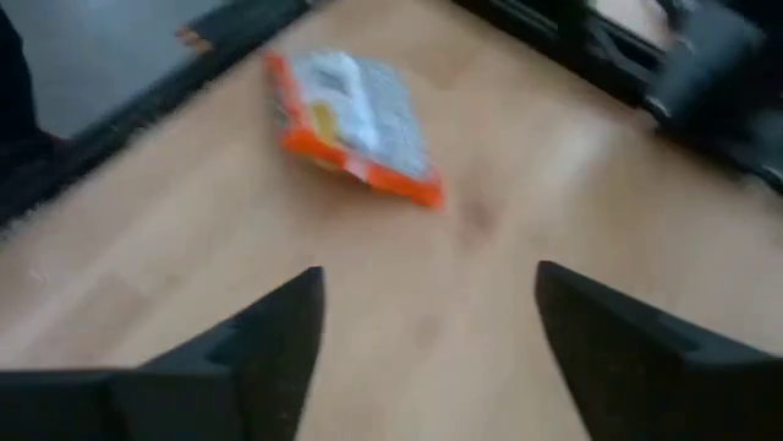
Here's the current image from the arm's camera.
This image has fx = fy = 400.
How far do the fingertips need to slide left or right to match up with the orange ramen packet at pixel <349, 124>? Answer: 3.8 cm to the left
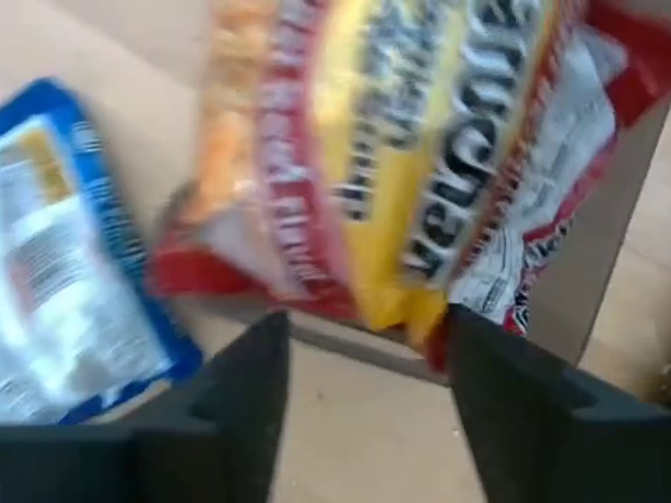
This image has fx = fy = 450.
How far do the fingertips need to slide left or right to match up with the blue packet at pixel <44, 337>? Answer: 13.0 cm to the left
